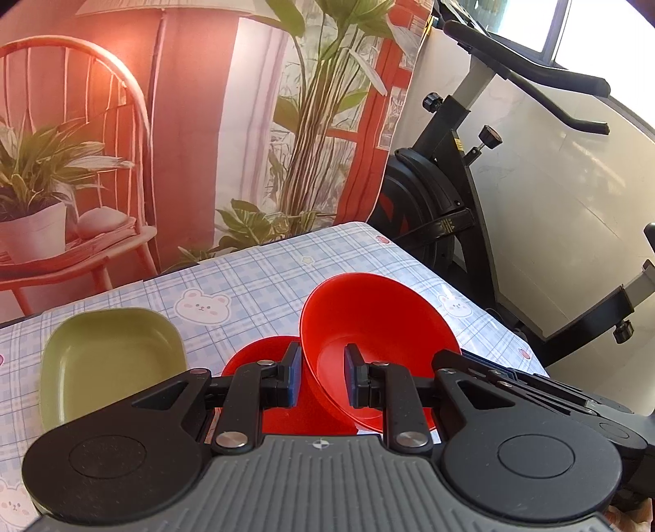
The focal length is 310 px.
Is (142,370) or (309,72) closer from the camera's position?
(142,370)

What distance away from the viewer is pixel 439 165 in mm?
682

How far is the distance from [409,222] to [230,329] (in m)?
0.608

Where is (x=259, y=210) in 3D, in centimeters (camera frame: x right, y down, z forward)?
(-12.2, -13.1, 58.7)

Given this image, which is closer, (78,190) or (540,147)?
(78,190)

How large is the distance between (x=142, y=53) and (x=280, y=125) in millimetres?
271

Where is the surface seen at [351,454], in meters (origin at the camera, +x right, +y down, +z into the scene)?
(0.006, 0.036, 0.055)

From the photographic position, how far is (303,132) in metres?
0.511

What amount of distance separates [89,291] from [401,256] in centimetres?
55.4

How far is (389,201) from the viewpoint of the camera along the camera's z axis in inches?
32.30

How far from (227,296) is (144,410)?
301mm

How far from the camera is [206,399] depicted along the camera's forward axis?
8.5cm

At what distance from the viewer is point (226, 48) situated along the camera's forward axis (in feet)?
1.058

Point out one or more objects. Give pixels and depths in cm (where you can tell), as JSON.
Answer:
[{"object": "glossy red bowl", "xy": [368, 327], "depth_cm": 21.9}, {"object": "printed backdrop", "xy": [184, 123], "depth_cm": 37.6}, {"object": "green dish", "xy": [110, 360], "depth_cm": 23.6}, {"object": "exercise bike", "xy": [450, 196], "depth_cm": 67.2}, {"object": "red plate", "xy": [262, 352]}]

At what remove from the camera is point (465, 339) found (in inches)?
15.13

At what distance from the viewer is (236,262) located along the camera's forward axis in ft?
1.334

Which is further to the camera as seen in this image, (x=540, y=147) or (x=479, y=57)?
(x=540, y=147)

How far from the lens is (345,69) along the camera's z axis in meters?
0.447
